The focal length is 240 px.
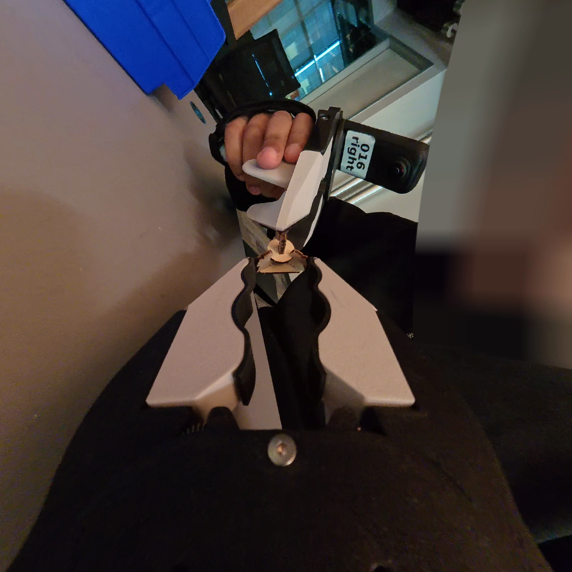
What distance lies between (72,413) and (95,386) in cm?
1.2

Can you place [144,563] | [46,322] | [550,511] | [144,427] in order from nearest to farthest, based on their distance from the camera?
[144,563], [144,427], [46,322], [550,511]

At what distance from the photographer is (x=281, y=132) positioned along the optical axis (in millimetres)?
194

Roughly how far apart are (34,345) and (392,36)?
4434mm

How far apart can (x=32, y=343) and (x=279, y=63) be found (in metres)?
2.597

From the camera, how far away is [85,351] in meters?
0.105

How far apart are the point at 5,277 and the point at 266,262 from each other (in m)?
0.112

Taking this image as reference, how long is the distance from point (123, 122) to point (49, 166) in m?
0.107

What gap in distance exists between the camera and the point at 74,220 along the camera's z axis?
12.6 centimetres

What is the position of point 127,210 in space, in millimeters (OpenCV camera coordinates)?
(-107, -51, 162)

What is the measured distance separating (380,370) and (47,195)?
0.169m

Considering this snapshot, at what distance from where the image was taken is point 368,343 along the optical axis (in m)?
0.080

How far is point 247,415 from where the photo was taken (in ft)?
0.597

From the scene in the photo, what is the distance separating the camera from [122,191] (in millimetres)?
167

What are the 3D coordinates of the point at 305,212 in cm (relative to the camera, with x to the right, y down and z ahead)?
(1.2, -4.8, 15.6)

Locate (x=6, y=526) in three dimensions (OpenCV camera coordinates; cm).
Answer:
(-8.0, 6.8, 6.8)

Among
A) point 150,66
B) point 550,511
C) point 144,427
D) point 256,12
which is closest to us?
point 144,427

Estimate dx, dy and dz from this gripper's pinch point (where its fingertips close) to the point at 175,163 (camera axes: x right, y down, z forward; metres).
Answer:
(-0.116, -0.115, 0.100)

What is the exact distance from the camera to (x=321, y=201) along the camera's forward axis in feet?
0.731

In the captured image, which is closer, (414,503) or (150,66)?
(414,503)

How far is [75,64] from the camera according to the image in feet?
0.584

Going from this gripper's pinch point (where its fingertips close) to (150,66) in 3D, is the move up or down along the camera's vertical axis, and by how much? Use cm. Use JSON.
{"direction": "up", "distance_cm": 20.2}

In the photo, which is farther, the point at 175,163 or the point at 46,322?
the point at 175,163

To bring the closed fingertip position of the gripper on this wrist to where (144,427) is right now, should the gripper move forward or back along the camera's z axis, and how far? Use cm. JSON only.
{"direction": "back", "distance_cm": 9.5}

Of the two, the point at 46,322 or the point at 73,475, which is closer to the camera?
the point at 73,475

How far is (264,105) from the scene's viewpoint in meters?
0.208

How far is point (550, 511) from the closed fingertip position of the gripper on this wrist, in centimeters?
29.0
